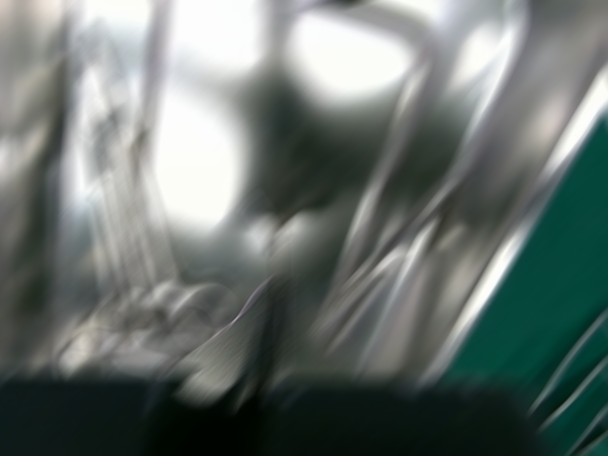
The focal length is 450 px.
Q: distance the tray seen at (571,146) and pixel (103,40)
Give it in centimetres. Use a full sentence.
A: As the crow flies, the tray seen at (571,146) to pixel (103,40) is 14.9 cm.
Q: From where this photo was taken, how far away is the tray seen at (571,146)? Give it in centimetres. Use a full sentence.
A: In this image, the depth of the tray seen at (571,146) is roughly 12.7 cm.
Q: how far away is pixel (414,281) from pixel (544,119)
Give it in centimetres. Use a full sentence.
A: The actual distance between pixel (544,119) and pixel (414,281) is close to 8.0 cm.
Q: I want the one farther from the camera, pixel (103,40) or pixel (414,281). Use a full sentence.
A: Of the two, pixel (103,40) and pixel (414,281), the farther is pixel (414,281).
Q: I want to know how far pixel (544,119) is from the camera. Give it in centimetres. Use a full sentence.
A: Seen from the camera, pixel (544,119) lies at a depth of 16.2 cm.
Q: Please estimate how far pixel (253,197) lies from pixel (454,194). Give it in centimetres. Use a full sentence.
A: The direct distance between pixel (253,197) and pixel (454,194) works out to 8.0 cm.
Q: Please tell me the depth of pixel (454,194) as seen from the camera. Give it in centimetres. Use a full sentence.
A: Along the camera's viewing axis, pixel (454,194) is 17.7 cm out.
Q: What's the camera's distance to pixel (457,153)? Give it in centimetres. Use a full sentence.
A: In this image, the depth of pixel (457,153) is roughly 17.1 cm.
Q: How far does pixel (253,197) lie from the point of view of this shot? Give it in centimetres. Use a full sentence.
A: The range from the camera to pixel (253,197) is 17.6 cm.
